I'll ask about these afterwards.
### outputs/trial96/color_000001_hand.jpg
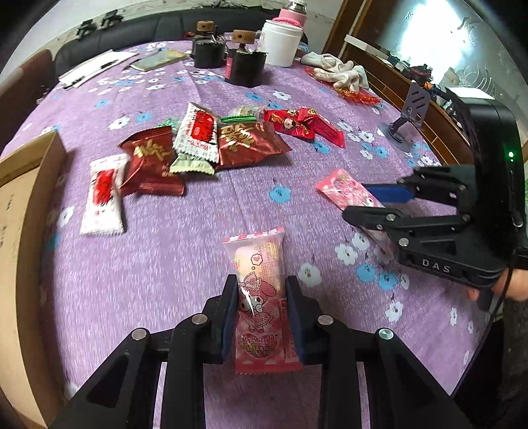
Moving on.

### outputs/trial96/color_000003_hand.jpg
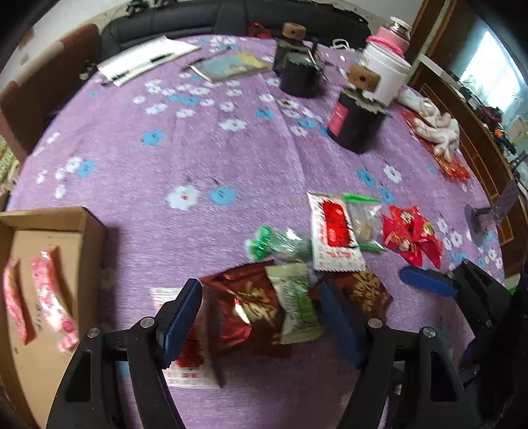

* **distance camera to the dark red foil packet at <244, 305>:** 11.0 cm.
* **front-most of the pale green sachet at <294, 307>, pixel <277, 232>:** The pale green sachet at <294, 307>.
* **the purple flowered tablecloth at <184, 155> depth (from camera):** 17.2 cm.
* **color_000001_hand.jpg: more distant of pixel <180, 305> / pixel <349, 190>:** Pixel <349, 190>.
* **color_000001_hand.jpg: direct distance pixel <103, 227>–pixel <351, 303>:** 19.6 cm.
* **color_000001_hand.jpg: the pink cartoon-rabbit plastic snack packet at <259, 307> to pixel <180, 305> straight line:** 5.1 cm.
